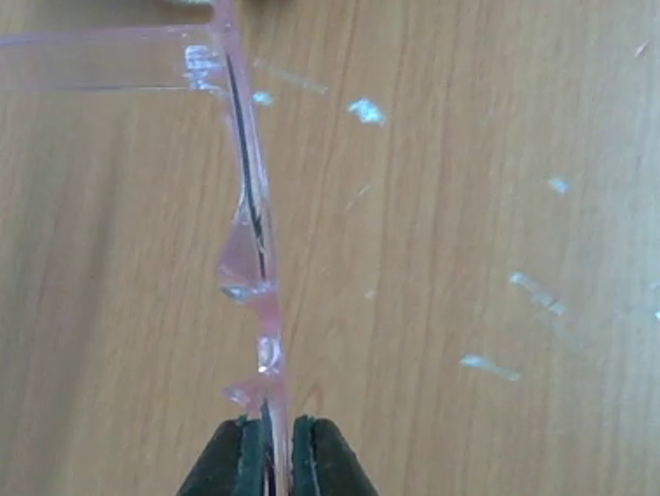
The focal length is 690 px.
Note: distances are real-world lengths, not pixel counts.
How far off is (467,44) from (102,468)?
0.654 ft

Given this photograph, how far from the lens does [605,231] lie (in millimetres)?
241

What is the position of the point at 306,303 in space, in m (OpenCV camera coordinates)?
(-0.009, 0.019, 0.241)

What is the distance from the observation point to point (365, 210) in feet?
0.80

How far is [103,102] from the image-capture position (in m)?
0.25

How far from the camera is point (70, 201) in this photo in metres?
0.24

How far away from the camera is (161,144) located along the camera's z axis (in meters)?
0.25

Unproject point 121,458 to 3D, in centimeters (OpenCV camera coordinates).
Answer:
(-7.4, 7.4, 23.8)

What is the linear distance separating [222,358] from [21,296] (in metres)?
0.08

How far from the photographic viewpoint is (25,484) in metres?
0.24

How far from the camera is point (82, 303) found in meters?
0.24

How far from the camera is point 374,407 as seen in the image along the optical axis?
238 mm

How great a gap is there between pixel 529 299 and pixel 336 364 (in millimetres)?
69

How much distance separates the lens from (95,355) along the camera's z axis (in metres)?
0.24

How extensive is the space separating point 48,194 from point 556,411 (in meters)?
0.20

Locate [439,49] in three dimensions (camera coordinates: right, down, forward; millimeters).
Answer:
(39, -71, 247)

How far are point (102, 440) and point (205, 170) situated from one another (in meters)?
0.10

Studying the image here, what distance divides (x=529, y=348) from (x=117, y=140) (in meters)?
0.16
